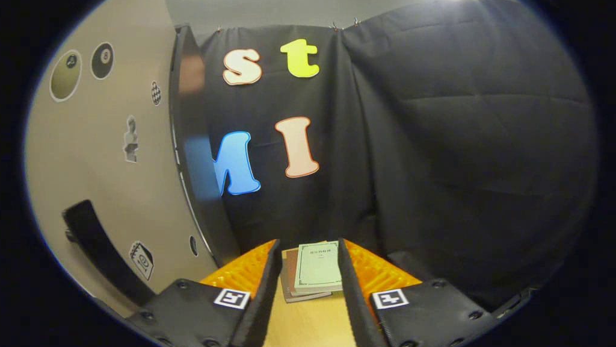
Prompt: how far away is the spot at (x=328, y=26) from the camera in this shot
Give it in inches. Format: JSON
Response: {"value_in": 36.0}

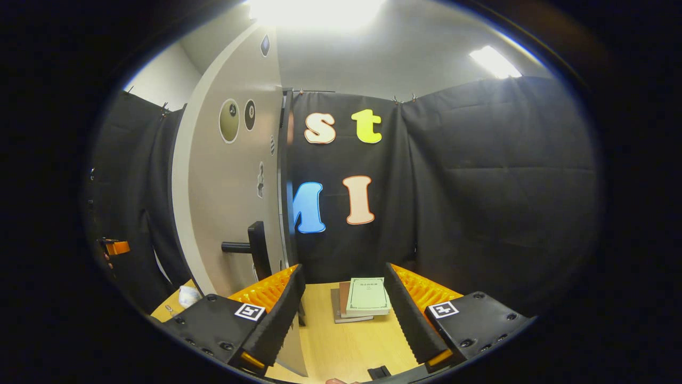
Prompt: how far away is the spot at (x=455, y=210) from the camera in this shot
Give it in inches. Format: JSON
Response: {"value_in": 28.3}

